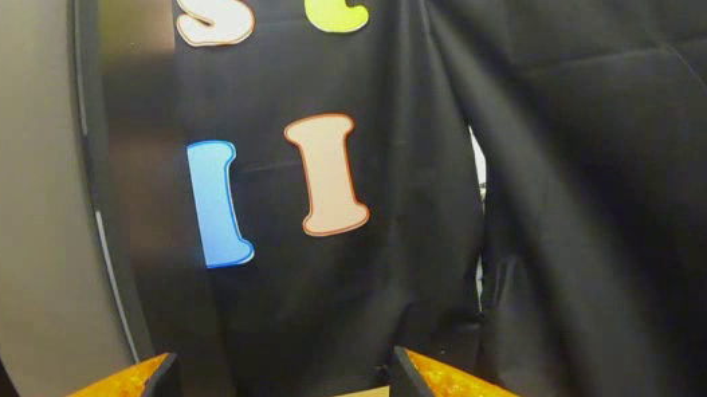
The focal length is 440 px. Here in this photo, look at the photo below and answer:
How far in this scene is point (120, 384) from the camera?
10.8 centimetres

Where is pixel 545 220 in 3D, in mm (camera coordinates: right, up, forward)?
(383, -52, 787)

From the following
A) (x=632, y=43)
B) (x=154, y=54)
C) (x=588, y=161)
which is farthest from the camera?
(x=588, y=161)

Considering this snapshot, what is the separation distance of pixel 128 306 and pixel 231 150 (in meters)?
0.678

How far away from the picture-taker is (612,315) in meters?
0.618

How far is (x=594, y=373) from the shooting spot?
0.617 meters

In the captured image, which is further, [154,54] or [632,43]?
[632,43]

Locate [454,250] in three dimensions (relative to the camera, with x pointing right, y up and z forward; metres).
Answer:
(0.248, -0.142, 1.018)

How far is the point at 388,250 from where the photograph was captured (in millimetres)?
1086

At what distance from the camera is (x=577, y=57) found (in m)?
0.635

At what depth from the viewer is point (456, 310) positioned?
1.008 metres

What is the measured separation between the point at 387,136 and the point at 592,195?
0.558 meters

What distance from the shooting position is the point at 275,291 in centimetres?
94.7

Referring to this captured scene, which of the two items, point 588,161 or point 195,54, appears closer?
point 588,161

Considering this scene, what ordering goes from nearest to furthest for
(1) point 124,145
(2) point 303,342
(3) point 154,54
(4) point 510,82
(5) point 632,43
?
1. (1) point 124,145
2. (3) point 154,54
3. (5) point 632,43
4. (4) point 510,82
5. (2) point 303,342

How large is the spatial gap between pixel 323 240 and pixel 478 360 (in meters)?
0.521

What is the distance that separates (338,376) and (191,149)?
2.389 feet

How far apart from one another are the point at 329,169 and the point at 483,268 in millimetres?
471

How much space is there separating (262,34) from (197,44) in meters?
0.164

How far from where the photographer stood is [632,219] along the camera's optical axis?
588 mm

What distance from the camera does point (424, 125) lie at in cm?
106.9

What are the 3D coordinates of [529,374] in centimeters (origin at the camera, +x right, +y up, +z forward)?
(40.4, -43.8, 81.4)

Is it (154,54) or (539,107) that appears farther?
(539,107)
